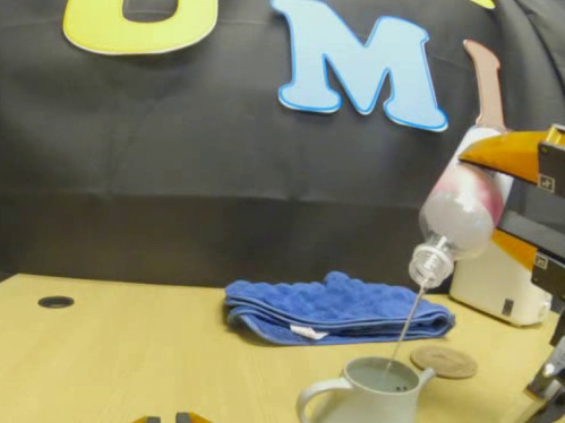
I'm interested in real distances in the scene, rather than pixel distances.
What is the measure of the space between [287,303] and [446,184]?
1.074ft

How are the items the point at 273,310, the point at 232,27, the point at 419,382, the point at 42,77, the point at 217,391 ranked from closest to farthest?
1. the point at 419,382
2. the point at 217,391
3. the point at 273,310
4. the point at 42,77
5. the point at 232,27

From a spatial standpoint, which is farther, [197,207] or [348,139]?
[348,139]

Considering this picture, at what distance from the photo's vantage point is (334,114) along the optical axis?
699mm

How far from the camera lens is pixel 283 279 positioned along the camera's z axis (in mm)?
688

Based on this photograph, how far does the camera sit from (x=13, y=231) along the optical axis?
0.542m

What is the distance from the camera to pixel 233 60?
0.646m

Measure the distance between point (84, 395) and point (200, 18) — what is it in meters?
0.726

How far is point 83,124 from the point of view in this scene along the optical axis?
1.847 feet

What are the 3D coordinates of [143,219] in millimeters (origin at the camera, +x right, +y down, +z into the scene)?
(-245, 14, 606)

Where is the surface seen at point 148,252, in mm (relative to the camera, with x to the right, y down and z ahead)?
(-241, 84, 619)

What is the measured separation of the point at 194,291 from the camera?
621mm

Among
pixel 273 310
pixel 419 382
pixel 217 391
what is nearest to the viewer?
pixel 419 382

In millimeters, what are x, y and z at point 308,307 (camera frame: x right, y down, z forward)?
(44, 158, 525)

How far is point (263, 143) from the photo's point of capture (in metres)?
0.659

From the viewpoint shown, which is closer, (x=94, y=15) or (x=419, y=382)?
(x=419, y=382)

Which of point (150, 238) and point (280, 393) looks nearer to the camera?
point (280, 393)

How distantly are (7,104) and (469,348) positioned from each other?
91.1 cm

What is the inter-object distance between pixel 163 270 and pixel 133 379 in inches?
14.07

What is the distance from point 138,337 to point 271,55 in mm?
619

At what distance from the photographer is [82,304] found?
472 mm

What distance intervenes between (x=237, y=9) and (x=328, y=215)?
51.2 cm

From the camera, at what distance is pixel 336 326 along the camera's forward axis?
18.51 inches
